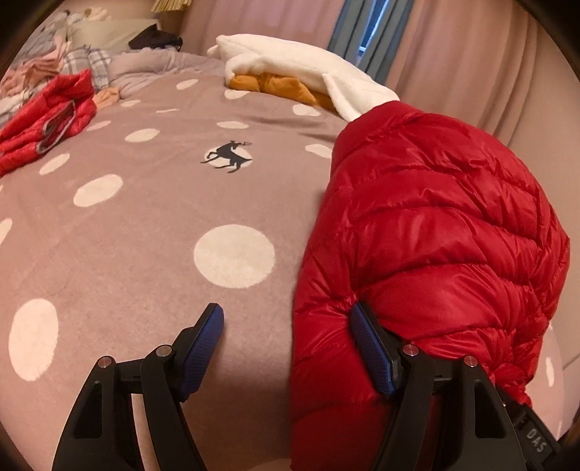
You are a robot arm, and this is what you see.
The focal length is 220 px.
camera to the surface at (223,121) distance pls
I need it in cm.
39.6 cm
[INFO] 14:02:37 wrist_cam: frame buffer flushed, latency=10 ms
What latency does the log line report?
10 ms
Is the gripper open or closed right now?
The gripper is open, with its two black fingers spread well apart.
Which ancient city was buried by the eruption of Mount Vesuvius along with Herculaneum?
Pompeii
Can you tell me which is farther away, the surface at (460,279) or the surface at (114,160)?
the surface at (114,160)
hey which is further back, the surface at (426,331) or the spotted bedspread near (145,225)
the spotted bedspread near (145,225)
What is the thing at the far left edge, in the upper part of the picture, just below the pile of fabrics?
It looks like a bunched-up red puffy garment with a dark zip.
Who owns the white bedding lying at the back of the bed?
The photo can't tell me that.
